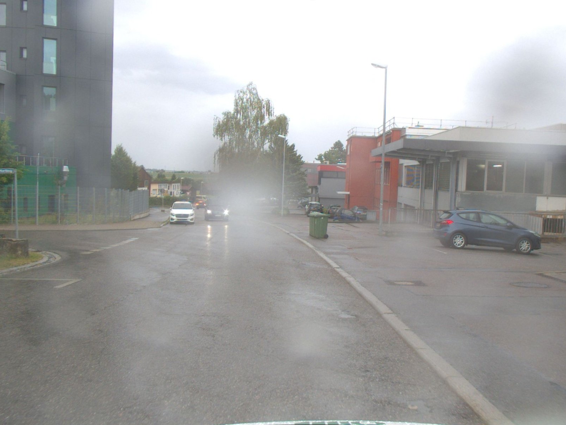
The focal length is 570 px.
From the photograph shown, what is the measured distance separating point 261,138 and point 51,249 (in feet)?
167

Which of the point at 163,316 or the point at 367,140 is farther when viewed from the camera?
the point at 367,140

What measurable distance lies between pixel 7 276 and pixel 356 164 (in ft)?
196

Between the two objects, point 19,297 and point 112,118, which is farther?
point 112,118

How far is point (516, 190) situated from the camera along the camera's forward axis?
3523 cm

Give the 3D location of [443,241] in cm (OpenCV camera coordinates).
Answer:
(637, 110, 2245)

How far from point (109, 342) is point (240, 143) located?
190ft

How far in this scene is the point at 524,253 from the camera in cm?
2092

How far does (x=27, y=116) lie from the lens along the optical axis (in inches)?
2068

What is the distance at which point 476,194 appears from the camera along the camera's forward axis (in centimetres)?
3515

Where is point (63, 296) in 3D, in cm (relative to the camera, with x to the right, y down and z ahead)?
(-372, 135, 989)

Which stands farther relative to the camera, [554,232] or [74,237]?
[554,232]

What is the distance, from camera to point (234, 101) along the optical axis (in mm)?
66025

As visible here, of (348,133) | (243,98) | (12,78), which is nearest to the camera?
(12,78)

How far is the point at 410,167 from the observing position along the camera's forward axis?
51.1 m

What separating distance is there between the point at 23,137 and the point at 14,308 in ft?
160

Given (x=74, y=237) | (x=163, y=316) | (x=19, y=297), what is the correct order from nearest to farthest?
(x=163, y=316), (x=19, y=297), (x=74, y=237)

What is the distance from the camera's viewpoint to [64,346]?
6.35 m

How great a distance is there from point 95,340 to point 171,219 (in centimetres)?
3594

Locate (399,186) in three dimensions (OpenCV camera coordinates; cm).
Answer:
(1170, -245, 5684)

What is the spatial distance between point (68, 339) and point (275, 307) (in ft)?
10.2

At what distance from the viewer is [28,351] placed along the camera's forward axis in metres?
6.18

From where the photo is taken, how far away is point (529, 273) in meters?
13.0
